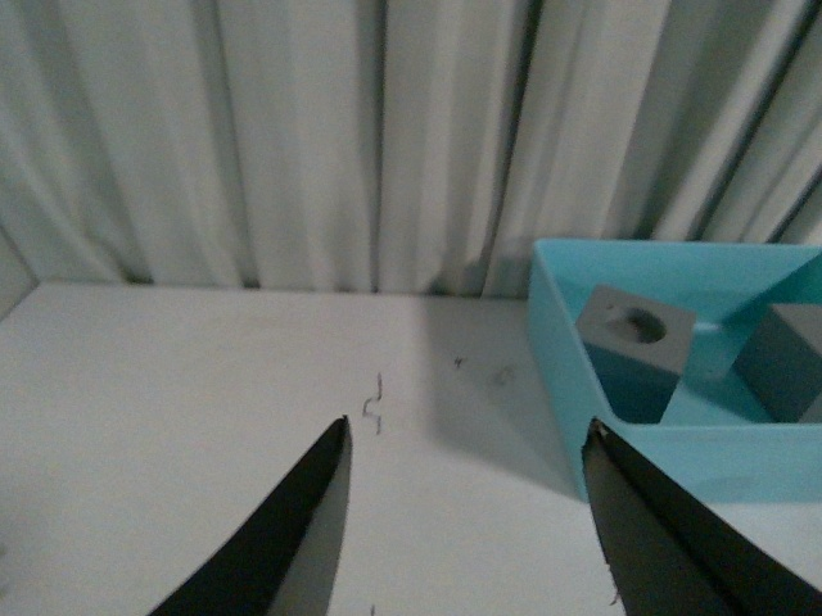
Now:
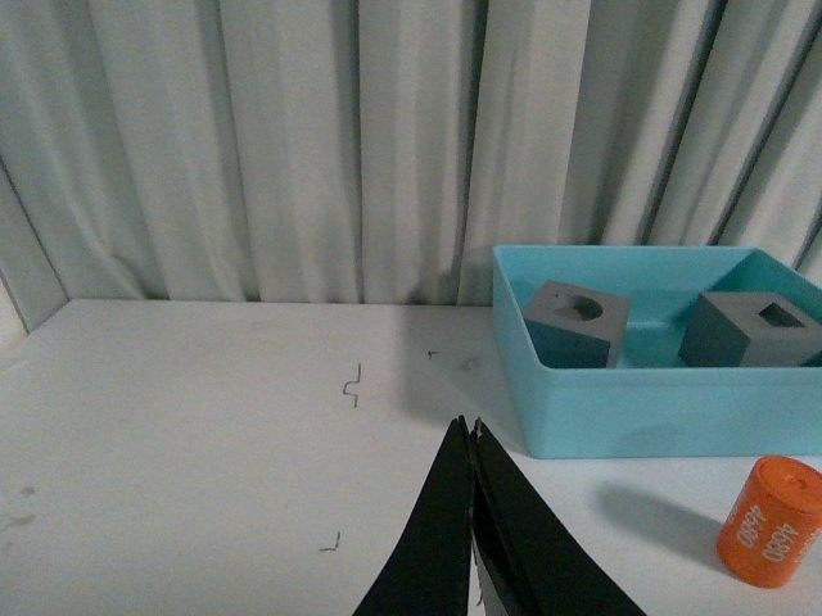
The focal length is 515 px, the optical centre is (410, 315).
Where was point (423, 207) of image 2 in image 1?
[454, 191]
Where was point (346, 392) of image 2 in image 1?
[366, 412]
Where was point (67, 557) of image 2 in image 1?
out of view
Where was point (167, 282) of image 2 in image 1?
[152, 266]
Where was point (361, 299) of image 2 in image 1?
[375, 288]
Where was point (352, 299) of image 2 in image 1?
[364, 288]
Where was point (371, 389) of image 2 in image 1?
[395, 409]
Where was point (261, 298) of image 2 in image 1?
[261, 285]
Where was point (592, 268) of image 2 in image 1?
[643, 266]
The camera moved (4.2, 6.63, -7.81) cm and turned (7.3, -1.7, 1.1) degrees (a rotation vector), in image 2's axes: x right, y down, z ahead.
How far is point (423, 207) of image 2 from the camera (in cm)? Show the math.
Match in image 1: (454, 191)
Lens distortion: small
Corrected for the turn = (454, 191) rotated by (-7.3, 1.7, -1.1) degrees = (467, 258)
Shift in y = 258 - 207 = 51 px
Pixels from centre = 258 - 315 = -57 px
Depth = (focal length · move down - pixels from centre · move ahead) / shift = (515 · 6.63 - (-57) · (-7.81)) / 51 = (3414.45 - 445.17) / 51 = 2969.28 / 51 = 58.2 cm
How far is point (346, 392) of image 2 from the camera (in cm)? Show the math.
Match in image 1: (366, 412)
Lens distortion: small
Corrected for the turn = (366, 412) rotated by (-7.3, 1.7, -1.1) degrees = (383, 482)
Shift in y = 482 - 392 = 90 px
Pixels from centre = 482 - 315 = 167 px
Depth = (focal length · move down - pixels from centre · move ahead) / shift = (515 · 6.63 - 167 · (-7.81)) / 90 = (3414.45 - (-1304.27)) / 90 = 4718.72 / 90 = 52.4 cm
